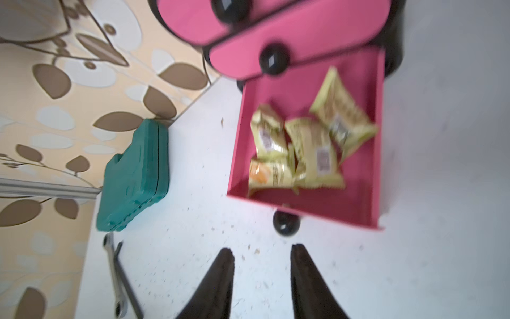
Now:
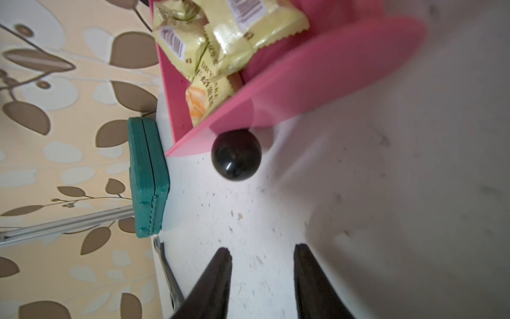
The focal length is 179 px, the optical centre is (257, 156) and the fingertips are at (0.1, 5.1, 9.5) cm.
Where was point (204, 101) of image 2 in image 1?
[268, 177]
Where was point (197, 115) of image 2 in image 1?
[255, 179]
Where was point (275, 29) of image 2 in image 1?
[330, 181]
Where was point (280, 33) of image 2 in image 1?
[333, 186]
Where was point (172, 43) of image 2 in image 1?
[265, 140]
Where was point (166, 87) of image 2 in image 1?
[235, 148]
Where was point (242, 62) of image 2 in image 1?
[310, 186]
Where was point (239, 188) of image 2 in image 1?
[263, 232]
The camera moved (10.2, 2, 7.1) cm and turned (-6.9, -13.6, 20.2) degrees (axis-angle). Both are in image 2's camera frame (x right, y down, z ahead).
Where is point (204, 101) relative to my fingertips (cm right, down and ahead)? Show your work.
Match in image 1: (268, 177)
Lens distortion: small
Without the rotation = (268, 177) rotated by (6.9, 13.6, -20.2) degrees = (314, 143)
Shift in x = 314 − 204 = 110 px
Pixels from centre = 314 − 257 = 57 px
Depth = (focal length × move right − pixels from centre × move ahead) / shift = (179 × 10.2 − 57 × 7.1) / 110 = (1825.8 − 404.7) / 110 = 1421.1 / 110 = 12.9 cm
Right of the camera ≈ -3.8 cm
Down from the camera ≈ -3.7 cm
From the fingertips = (right, down, depth) − fingertips = (-3.8, -3.7, 12.9) − (0.1, 5.1, 9.5) = (-3.9, -8.8, 3.4) cm
Would closing now pinch that exact spot? no
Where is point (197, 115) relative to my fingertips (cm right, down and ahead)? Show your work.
Match in image 1: (255, 179)
Lens distortion: small
Without the rotation = (255, 179) rotated by (6.9, 13.6, -20.2) degrees = (302, 150)
Shift in x = 302 − 197 = 105 px
Pixels from centre = 302 − 257 = 45 px
Depth = (focal length × move right − pixels from centre × move ahead) / shift = (179 × 10.2 − 45 × 7.1) / 105 = (1825.8 − 319.5) / 105 = 1506.3 / 105 = 14.3 cm
Right of the camera ≈ -4.9 cm
Down from the camera ≈ -3.1 cm
From the fingertips = (right, down, depth) − fingertips = (-4.9, -3.1, 14.3) − (0.1, 5.1, 9.5) = (-5.0, -8.2, 4.8) cm
Would closing now pinch that exact spot? no
